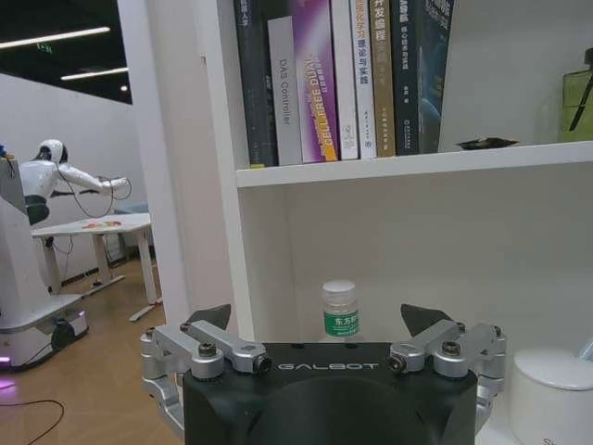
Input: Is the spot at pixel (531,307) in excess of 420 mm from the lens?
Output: yes
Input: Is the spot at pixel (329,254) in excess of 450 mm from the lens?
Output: yes
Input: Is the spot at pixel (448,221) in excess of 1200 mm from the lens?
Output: no
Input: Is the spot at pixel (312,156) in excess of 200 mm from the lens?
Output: yes
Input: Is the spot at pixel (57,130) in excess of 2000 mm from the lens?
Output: yes
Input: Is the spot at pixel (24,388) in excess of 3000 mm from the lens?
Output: no
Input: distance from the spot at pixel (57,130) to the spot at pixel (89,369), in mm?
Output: 2845 mm
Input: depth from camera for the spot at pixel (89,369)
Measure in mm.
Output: 2100 mm
